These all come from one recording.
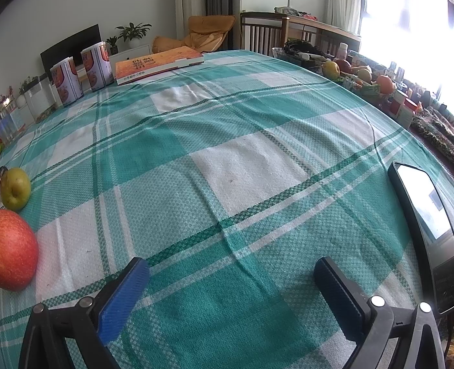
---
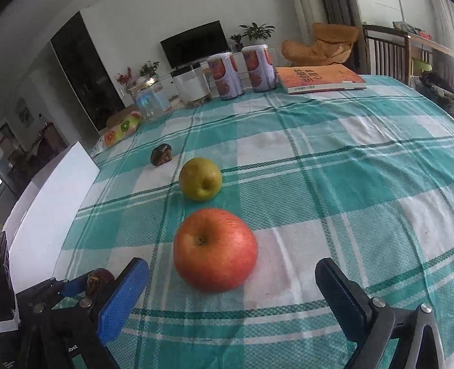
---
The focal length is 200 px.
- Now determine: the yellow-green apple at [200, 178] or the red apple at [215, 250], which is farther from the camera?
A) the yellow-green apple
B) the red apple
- A
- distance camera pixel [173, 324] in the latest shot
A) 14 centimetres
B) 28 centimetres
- A
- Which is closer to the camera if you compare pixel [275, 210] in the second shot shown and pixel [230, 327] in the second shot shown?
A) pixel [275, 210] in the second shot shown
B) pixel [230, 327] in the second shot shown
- B
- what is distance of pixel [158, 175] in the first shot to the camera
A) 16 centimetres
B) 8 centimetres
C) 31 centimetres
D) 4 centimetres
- A
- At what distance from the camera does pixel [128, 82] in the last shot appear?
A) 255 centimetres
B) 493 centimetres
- A
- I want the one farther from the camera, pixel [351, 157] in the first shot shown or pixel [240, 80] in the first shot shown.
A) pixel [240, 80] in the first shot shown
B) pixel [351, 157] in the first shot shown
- A
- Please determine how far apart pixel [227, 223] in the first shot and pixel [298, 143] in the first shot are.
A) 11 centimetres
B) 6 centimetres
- A
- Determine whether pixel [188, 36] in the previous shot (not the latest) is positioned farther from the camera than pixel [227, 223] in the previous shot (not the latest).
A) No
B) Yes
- B
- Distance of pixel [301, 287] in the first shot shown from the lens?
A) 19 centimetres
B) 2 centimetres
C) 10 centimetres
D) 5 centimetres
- C
